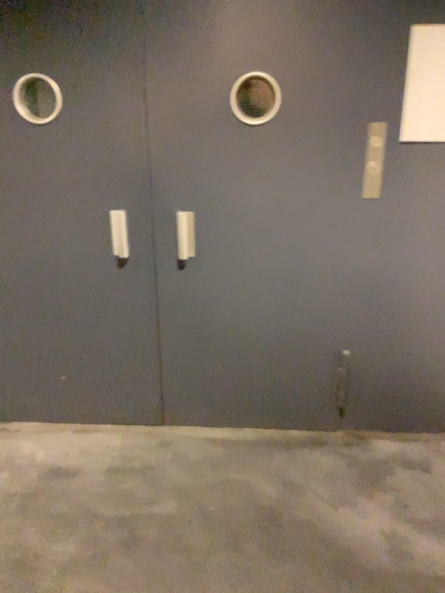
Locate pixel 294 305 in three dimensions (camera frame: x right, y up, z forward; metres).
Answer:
(0.34, -0.07, 2.30)

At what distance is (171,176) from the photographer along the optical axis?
6.95 feet

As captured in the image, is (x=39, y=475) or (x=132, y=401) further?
(x=132, y=401)

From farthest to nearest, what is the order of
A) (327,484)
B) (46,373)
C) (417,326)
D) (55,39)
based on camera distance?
(46,373) > (417,326) > (327,484) > (55,39)

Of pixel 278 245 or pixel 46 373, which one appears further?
pixel 46 373

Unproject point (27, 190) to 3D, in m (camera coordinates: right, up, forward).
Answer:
(-0.85, 0.44, 2.17)

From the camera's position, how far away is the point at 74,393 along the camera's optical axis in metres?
2.52

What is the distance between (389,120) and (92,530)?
198 cm

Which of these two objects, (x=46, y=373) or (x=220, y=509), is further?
(x=46, y=373)

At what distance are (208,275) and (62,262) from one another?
67 centimetres

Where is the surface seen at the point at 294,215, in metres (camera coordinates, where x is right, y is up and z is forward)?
(0.32, 0.32, 2.15)

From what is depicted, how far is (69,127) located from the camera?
2070mm

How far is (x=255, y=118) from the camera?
6.64 feet

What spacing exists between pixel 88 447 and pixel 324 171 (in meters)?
1.66

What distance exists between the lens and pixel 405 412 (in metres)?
2.47

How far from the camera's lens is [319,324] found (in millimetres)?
2326

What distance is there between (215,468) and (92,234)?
1.18 m

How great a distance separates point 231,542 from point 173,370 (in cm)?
86

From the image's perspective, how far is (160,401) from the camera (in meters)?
2.51

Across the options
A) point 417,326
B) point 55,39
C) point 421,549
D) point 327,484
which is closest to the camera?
point 421,549

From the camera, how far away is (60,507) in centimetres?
201

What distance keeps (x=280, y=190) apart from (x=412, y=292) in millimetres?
763

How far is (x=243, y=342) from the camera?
238cm
